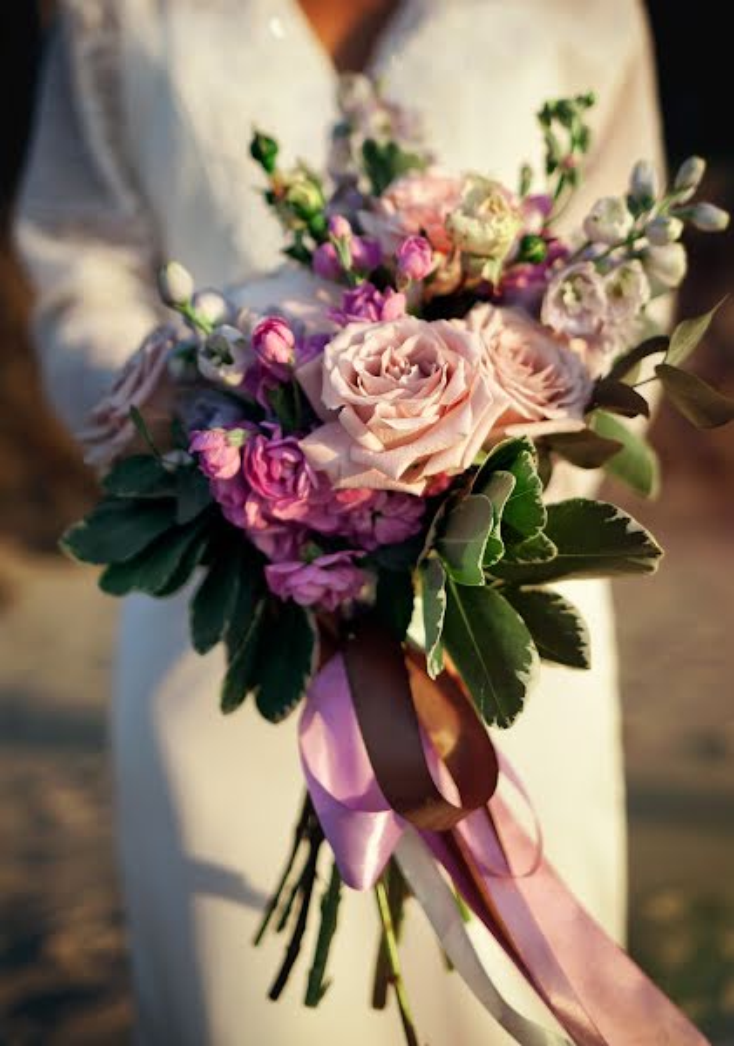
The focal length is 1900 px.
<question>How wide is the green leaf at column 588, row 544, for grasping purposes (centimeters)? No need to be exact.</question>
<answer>3 cm.</answer>
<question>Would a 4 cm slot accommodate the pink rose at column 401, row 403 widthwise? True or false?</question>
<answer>False.</answer>
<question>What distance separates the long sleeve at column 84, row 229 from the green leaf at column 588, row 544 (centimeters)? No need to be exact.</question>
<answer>52 cm.</answer>
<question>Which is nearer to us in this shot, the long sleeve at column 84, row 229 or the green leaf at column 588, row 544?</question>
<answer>The green leaf.</answer>
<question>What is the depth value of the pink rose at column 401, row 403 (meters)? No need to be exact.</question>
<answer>0.78 m.</answer>
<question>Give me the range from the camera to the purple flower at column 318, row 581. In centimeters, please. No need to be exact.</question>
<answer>82 cm.</answer>
